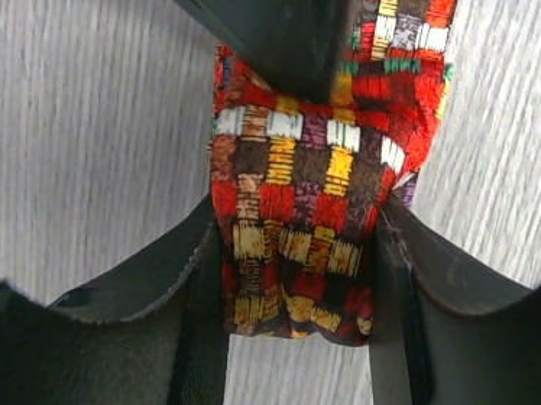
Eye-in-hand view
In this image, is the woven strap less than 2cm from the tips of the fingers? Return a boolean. false
